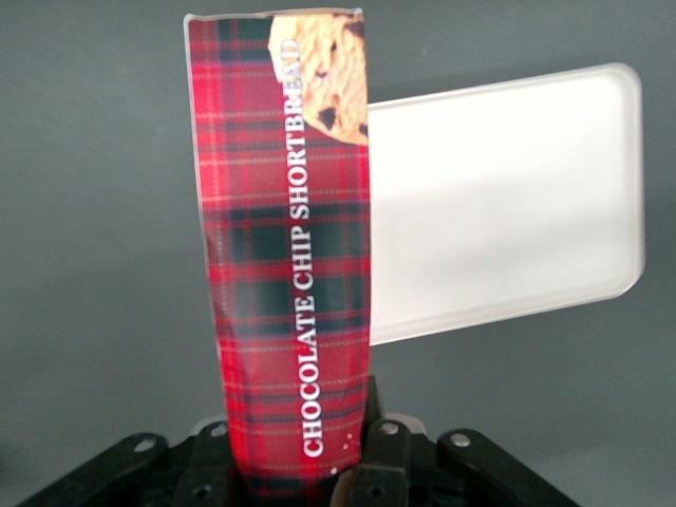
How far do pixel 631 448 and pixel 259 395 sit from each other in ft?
2.17

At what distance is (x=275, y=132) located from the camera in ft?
0.30

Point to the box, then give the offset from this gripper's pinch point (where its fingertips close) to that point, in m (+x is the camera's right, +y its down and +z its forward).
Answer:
(290, 254), offset (0.001, -0.054, -0.071)

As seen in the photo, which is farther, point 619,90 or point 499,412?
point 499,412

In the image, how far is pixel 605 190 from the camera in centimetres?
47.9

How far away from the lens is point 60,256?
0.44 meters

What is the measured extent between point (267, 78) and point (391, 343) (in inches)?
17.08

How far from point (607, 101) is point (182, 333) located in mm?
550

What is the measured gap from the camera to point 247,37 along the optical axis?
8.9 cm

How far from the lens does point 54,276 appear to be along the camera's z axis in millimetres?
440

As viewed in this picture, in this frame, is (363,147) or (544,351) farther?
(544,351)

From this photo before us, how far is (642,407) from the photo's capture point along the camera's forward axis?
0.55m

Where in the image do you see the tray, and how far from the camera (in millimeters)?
(507,202), 472 millimeters

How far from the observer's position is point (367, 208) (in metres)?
0.10

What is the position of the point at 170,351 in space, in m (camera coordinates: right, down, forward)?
(-0.196, 0.106, 0.469)

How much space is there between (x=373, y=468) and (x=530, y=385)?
0.51 meters

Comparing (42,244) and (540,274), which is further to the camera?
(540,274)

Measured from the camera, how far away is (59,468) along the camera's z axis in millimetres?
483

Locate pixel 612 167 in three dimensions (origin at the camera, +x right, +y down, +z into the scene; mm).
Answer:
(316, -107, 474)
